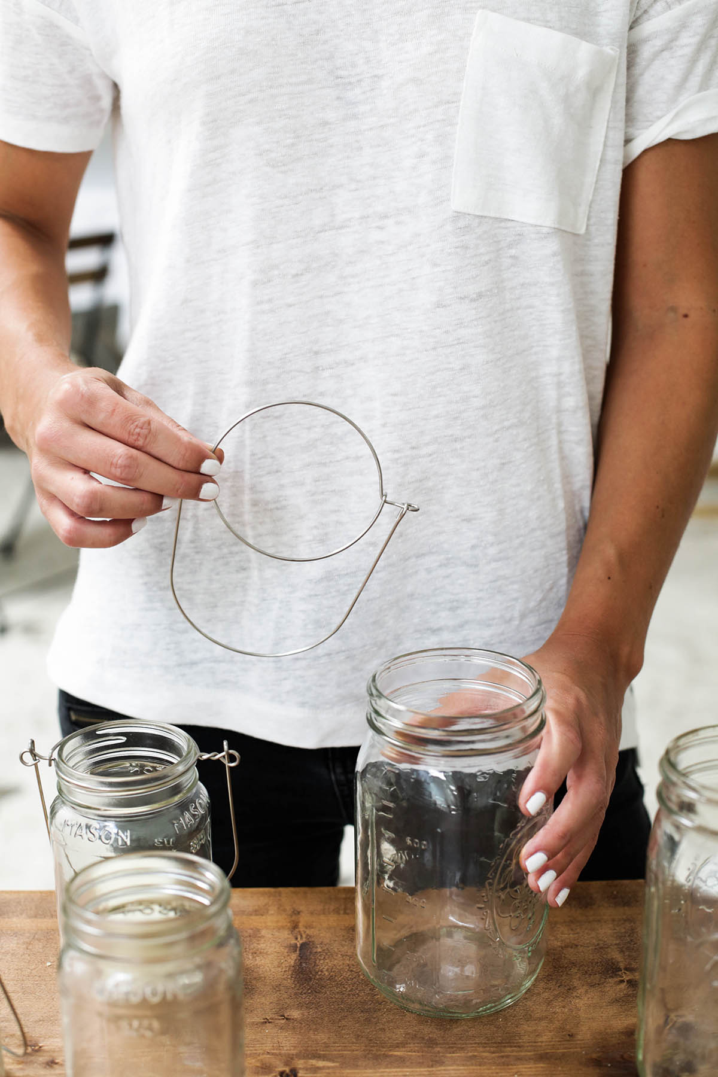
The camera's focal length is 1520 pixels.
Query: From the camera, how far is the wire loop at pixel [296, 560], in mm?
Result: 878 mm
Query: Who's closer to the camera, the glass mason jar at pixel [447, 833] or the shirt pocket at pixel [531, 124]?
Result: The glass mason jar
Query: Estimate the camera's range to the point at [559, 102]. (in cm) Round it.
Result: 88 cm
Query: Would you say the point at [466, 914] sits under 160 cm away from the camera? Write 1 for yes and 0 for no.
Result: 1
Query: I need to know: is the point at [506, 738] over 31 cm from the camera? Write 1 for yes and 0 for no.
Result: 1
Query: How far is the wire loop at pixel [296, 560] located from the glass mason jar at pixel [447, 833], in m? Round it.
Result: 0.21 m
